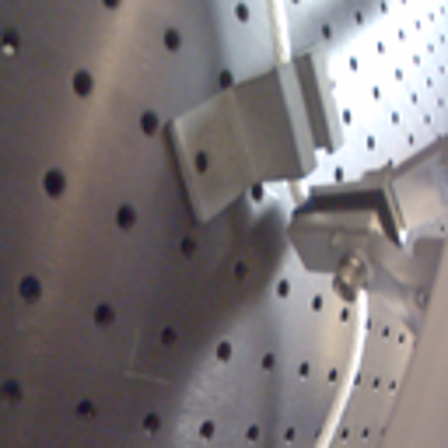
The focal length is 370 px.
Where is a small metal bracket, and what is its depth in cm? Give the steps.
Position in the image: (271, 127)
Edge pixels: (183, 171), (329, 103)
Apparent size = √((329 - 183)² + (171 - 103)²) = 161 px
Actual size ≈ 5.6 cm
Distance from the camera = focal length × actual size / apparent size = 370 × 5.6 / 161 = 12.9 cm
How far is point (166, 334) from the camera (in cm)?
13.3
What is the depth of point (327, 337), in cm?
17.8
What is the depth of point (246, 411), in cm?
14.8
